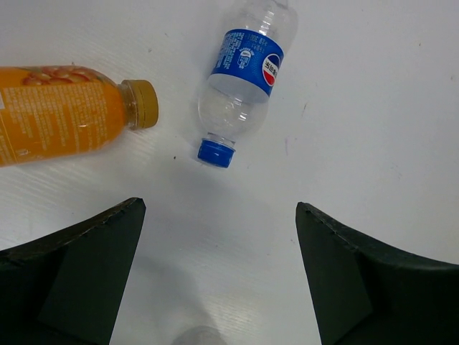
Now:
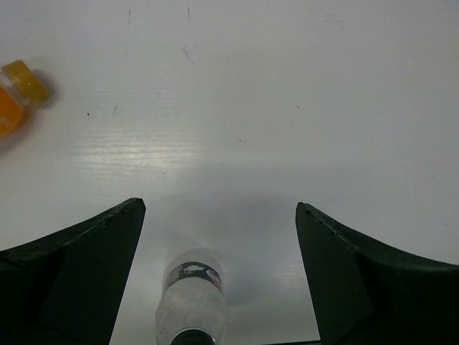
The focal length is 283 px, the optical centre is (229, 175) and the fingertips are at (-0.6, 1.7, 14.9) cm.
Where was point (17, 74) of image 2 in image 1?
[143, 95]
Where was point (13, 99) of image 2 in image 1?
[124, 110]
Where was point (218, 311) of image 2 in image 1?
out of view
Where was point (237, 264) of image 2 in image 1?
out of view
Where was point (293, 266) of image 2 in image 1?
out of view
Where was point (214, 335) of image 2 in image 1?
out of view
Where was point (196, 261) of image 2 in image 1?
out of view
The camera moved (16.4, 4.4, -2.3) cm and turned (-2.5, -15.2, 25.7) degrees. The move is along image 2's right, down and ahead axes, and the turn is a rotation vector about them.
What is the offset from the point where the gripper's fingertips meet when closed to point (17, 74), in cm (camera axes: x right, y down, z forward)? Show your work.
Same point in image 1: (143, 95)
Lens distortion: small
Corrected for the turn = (143, 95) rotated by (2.5, 15.2, -25.7) degrees = (191, 114)
Disparity in x = 191 − 17 = 174 px
Pixels from centre = 191 − 229 = -38 px
Depth = (focal length × move right − pixels from centre × move ahead) ÷ disparity = (283 × 16.4 − (-38) × (-2.3)) ÷ 174 = (4641.2 − 87.4) ÷ 174 = 4553.8 ÷ 174 = 26.2 cm
Right of the camera ≈ -19.9 cm
Down from the camera ≈ -9.4 cm
From the fingertips = (right, down, depth) − fingertips = (-19.9, -9.4, 26.2) − (-0.6, 1.7, 14.9) = (-19.3, -11.1, 11.3) cm
If I closed now, would that point be between the fingertips? no
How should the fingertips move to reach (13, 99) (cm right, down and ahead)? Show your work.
Same point in image 1: (124, 110)
Lens distortion: small
Corrected for the turn = (124, 110) rotated by (2.5, 15.2, -25.7) degrees = (182, 135)
Disparity in x = 182 − 13 = 169 px
Pixels from centre = 182 − 229 = -47 px
Depth = (focal length × move right − pixels from centre × move ahead) ÷ disparity = (283 × 16.4 − (-47) × (-2.3)) ÷ 169 = (4641.2 − 108.1) ÷ 169 = 4533.1 ÷ 169 = 26.8 cm
Right of the camera ≈ -20.8 cm
Down from the camera ≈ -7.3 cm
From the fingertips = (right, down, depth) − fingertips = (-20.8, -7.3, 26.8) − (-0.6, 1.7, 14.9) = (-20.2, -9.0, 11.9) cm
If I closed now, would that point be between the fingertips? no
